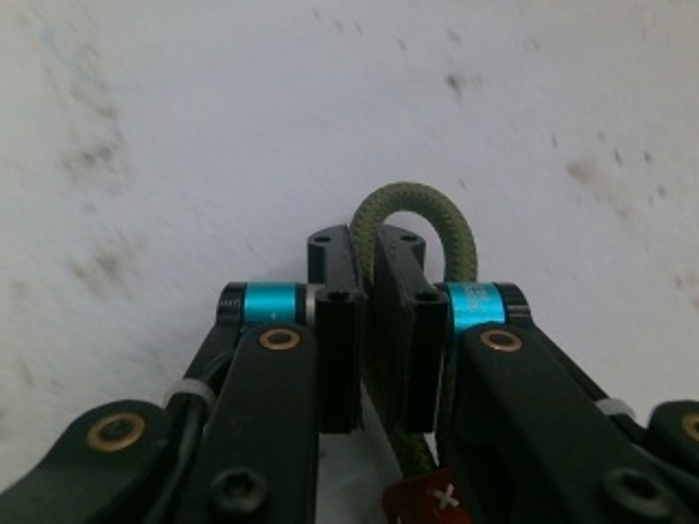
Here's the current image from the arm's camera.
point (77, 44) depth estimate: 0.155 meters.
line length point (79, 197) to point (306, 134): 0.069 meters.
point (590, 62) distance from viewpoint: 0.179 meters.
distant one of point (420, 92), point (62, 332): Point (420, 92).
